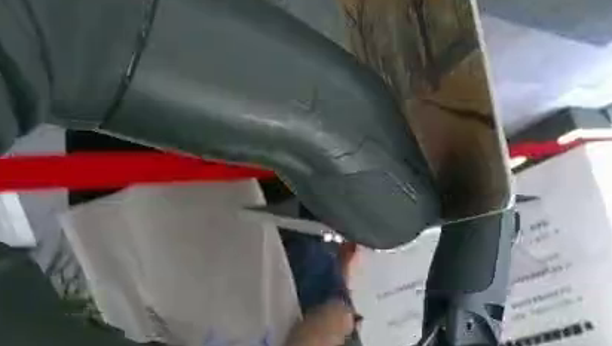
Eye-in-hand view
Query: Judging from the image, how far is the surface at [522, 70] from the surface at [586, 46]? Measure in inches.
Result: Estimated: 17.1 inches.
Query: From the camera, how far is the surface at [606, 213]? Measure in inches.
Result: That's 204.8 inches.
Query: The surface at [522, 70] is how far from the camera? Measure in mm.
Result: 4127 millimeters or so.
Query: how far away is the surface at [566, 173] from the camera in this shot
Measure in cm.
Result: It's about 543.9 centimeters away.
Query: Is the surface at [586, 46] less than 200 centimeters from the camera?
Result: No.
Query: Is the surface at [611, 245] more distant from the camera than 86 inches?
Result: Yes.
